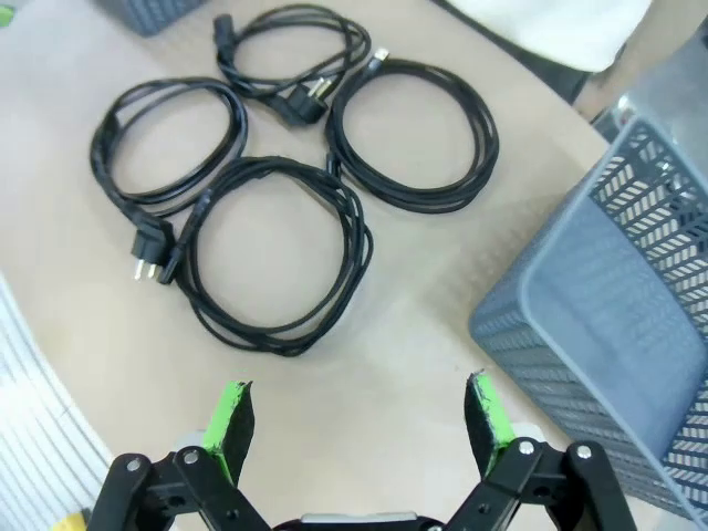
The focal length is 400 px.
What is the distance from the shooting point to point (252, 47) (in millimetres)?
388

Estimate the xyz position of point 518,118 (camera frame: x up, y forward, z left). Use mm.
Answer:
(165, 383, -175)

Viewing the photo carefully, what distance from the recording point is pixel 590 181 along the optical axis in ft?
0.750

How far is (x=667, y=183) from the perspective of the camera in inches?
10.65

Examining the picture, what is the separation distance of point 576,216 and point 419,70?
8.66 inches

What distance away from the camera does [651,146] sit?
0.262m

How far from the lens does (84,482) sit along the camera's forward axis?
0.276 m

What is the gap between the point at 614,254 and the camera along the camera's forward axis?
0.351m

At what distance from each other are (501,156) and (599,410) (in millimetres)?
260

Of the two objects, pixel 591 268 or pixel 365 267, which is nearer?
pixel 365 267

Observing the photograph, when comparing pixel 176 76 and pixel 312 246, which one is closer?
pixel 312 246

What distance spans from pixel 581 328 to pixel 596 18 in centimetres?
34.8

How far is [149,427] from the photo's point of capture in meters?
0.296

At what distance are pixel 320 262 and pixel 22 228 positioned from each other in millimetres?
338

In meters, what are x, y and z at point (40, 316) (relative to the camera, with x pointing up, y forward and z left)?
(-0.044, 0.310, 0.314)

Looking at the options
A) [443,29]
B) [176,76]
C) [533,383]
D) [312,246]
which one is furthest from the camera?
[443,29]

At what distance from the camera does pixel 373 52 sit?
1.289ft

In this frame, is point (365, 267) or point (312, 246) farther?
point (312, 246)

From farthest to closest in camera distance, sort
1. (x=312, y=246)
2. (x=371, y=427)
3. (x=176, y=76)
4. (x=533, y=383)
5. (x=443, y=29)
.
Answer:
1. (x=443, y=29)
2. (x=176, y=76)
3. (x=312, y=246)
4. (x=371, y=427)
5. (x=533, y=383)

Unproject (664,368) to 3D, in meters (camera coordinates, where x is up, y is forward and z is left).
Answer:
(-0.102, 0.326, -0.329)

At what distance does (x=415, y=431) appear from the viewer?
30.8cm

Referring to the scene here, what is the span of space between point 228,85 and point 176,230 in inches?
6.16

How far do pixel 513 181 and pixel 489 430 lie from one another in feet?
1.037
